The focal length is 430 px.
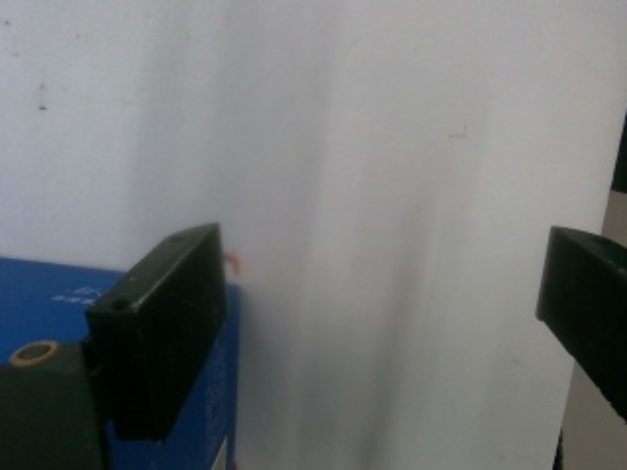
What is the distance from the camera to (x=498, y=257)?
0.16 m

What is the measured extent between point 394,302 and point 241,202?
73 millimetres

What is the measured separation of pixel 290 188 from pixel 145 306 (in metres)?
0.10

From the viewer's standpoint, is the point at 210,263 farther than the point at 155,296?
Yes

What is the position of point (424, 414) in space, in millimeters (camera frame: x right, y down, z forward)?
(48, 77, 180)

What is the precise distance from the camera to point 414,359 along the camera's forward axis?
17.5 cm

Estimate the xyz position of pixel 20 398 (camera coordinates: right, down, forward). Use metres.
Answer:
(-0.039, 0.022, 0.059)

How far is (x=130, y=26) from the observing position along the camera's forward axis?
0.529 ft

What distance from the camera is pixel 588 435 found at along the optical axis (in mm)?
881

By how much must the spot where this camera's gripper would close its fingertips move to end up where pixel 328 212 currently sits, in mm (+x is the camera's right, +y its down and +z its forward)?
(-11, -16, 54)

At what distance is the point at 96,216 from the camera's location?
0.18 metres

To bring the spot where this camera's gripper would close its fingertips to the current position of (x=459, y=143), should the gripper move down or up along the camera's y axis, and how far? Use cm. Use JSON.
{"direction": "up", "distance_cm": 4.2}

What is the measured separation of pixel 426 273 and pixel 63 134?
15.2cm

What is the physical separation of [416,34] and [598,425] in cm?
104.5

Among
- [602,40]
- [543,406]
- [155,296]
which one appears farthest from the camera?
[543,406]

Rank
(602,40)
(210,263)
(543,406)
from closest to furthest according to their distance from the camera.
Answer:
(210,263) < (602,40) < (543,406)

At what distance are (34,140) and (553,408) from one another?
0.784ft

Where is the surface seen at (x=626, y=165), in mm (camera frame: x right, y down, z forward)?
(230, -51, 296)

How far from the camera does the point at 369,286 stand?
6.74 inches

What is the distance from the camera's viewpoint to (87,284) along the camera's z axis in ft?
0.54

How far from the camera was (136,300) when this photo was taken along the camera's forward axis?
0.232ft

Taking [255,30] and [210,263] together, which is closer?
[210,263]

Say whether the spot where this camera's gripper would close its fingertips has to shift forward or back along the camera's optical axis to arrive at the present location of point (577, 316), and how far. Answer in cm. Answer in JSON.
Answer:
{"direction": "back", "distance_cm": 2.7}

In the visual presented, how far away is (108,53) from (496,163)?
152 mm

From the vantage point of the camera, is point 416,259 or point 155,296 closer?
point 155,296

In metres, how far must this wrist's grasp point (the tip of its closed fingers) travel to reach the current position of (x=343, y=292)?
0.06

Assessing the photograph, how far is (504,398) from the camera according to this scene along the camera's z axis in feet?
0.57
